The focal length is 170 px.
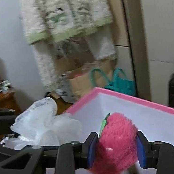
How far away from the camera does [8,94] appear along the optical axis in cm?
111.7

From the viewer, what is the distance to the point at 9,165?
0.072 meters

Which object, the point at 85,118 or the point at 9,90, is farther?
the point at 9,90

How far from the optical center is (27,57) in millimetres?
1511

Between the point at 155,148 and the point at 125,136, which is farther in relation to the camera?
the point at 125,136

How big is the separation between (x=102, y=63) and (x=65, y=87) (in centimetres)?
34.7

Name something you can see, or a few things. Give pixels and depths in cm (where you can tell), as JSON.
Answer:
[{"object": "sponge", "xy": [43, 121], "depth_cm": 16.2}, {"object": "green leaf", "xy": [103, 125]}]

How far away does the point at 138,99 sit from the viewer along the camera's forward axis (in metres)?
0.287

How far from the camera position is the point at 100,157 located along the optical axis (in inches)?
5.04

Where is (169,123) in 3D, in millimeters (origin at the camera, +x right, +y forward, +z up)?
(135, 261, -60)

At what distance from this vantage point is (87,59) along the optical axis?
1.462 meters

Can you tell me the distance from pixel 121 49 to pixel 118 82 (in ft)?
0.838

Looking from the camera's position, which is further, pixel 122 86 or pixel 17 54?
pixel 17 54

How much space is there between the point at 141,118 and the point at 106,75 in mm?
923

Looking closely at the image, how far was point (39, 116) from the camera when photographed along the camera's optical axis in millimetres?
165

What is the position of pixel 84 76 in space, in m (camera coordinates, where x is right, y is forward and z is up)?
(-0.016, 1.162, 0.071)

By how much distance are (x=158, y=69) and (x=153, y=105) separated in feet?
2.666

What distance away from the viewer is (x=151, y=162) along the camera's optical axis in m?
0.091
